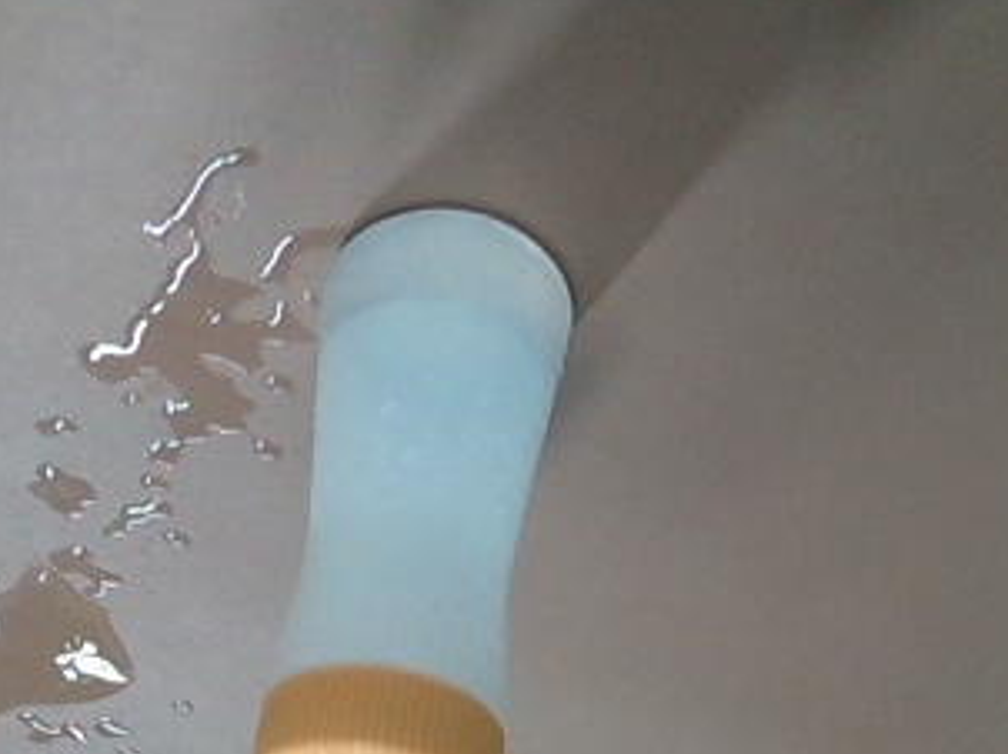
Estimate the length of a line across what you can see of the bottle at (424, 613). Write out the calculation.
Actual span ≈ 4.9 cm
Endpoints: (293, 593), (504, 626)
Span in pixels = sqrt((504 - 293)^2 + (626 - 593)^2) = 214 px
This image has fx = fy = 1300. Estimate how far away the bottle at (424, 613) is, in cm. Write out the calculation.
Distance from the camera = focal length * actual span / span in pixels = 1300 * 4.9 / 214 = 29.8 cm
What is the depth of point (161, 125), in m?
0.339
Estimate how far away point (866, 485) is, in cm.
41.5
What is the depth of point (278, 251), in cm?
36.8
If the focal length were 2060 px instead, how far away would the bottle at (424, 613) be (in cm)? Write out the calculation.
Distance from the camera = focal length * actual span / span in pixels = 2060 * 4.9 / 214 = 47.2 cm
